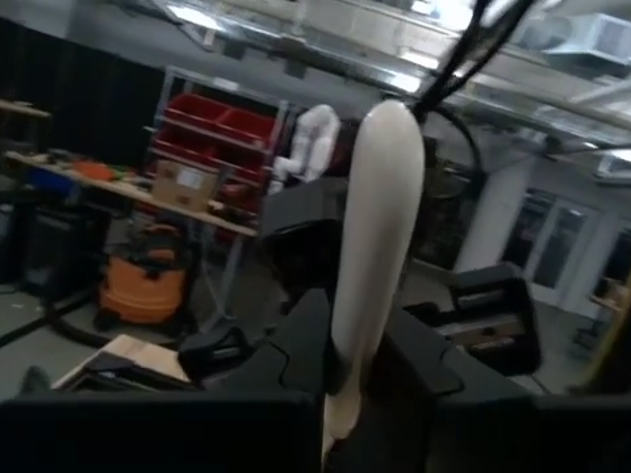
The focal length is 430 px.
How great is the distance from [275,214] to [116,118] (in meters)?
4.297

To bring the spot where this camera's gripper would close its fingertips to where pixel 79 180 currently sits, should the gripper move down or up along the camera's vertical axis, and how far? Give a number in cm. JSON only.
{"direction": "up", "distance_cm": 37.4}

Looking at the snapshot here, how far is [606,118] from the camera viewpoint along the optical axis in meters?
3.948

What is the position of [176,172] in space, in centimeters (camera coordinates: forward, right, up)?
(263.0, -86.0, 39.4)

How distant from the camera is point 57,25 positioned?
4137mm

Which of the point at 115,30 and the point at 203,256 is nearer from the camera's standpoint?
the point at 203,256

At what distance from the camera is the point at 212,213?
273.2 centimetres

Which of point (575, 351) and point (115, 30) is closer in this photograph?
point (115, 30)

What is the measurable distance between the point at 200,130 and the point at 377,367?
404.1cm

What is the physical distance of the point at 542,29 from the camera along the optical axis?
3.560m

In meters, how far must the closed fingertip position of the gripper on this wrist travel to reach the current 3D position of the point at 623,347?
0.638

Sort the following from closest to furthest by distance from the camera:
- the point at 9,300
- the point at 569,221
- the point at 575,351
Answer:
the point at 9,300
the point at 575,351
the point at 569,221

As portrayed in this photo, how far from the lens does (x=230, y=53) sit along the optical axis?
15.223ft

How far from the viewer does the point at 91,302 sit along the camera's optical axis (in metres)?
2.669

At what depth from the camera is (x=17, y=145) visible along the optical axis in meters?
3.457

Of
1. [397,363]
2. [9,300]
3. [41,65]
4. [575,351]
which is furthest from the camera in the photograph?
[575,351]

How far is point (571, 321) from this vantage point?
5414 millimetres

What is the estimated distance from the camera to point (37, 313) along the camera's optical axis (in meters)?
2.382

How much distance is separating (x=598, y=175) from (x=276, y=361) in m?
6.091

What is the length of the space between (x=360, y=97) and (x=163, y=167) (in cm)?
280.5

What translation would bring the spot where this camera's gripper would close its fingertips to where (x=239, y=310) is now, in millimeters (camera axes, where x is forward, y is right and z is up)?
(3091, -580, -541)

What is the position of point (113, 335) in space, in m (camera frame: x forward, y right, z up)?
(2.381, -1.143, -0.562)

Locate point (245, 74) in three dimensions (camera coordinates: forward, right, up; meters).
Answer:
(4.663, -0.773, 1.777)

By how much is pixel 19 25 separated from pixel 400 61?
11.651 feet

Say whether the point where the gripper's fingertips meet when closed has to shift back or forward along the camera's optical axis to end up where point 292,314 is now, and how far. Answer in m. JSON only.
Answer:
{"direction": "back", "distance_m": 0.021}

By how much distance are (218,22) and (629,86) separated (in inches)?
150.71

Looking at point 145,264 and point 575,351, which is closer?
point 145,264
